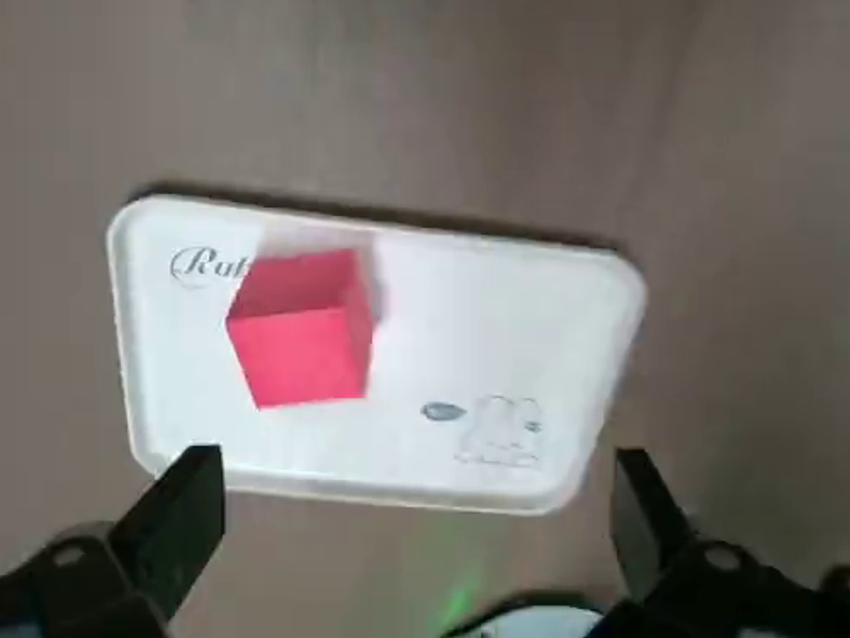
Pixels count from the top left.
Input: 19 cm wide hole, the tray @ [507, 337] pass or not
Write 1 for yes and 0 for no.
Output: 0
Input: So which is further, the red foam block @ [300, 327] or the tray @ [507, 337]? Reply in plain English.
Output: In this photo, of the red foam block @ [300, 327] and the tray @ [507, 337], the more distant one is the tray.
